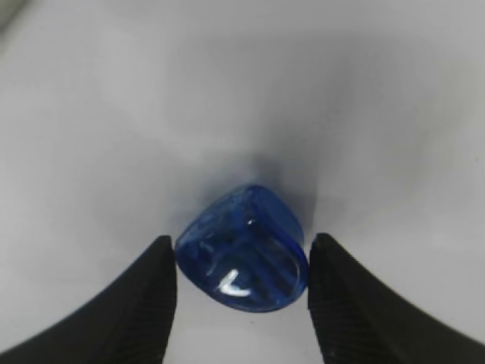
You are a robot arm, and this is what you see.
Question: Do you know how wide the blue sharpener is in millimetres? Digits only.
Answer: 42

Question: Give me the range from the camera to the blue sharpener. [millimetres] Digits only.
Answer: 116

